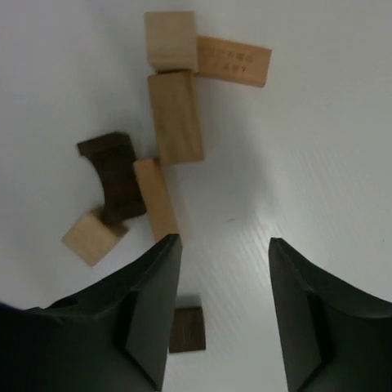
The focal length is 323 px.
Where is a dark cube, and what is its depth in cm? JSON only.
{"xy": [187, 329], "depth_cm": 24.5}
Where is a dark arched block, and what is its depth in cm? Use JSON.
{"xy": [113, 173], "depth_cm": 22.5}
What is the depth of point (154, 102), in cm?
21.1
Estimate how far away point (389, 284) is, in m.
0.266
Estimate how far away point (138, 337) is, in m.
0.083
